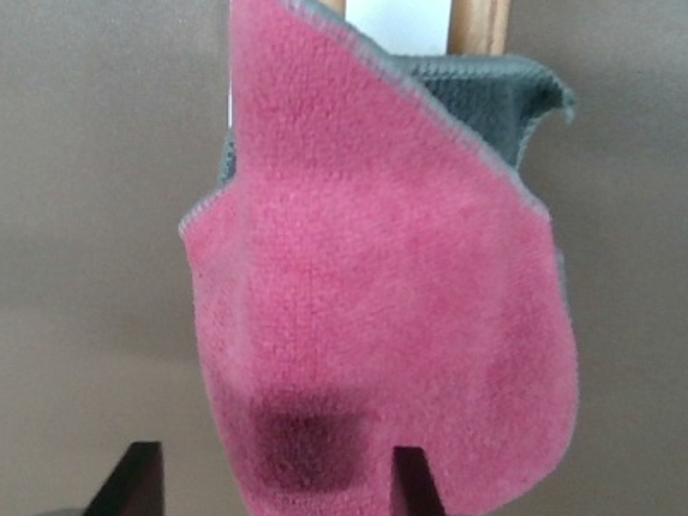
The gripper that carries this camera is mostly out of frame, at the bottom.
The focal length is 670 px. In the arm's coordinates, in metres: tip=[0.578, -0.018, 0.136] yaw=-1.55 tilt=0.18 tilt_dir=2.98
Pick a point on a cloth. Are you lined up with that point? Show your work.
Cloth: at (381, 294)
Where the gripper would land: (277, 493)
Gap right in the picture ≈ 0.026 m
Gap up in the picture ≈ 0.050 m
Picture right, in the arm's axes = (cos(yaw), sin(yaw)) = (cos(-1.55), sin(-1.55)) = (0.021, -1.000)
Picture up, in the arm's axes = (-sin(yaw), cos(yaw)) = (1.000, 0.021)
Move = gap right · picture right + gap up · picture up = 0.026 · (0.021, -1.000) + 0.050 · (1.000, 0.021) = (0.051, -0.025) m
New position = tip + move = (0.578, -0.018) + (0.051, -0.025) = (0.629, -0.043) m
Length of the move = √(0.051² + (-0.025)²) = 0.057 m
Lined up (within 0.02 m)? 0.057 ≥ 0.02, so no
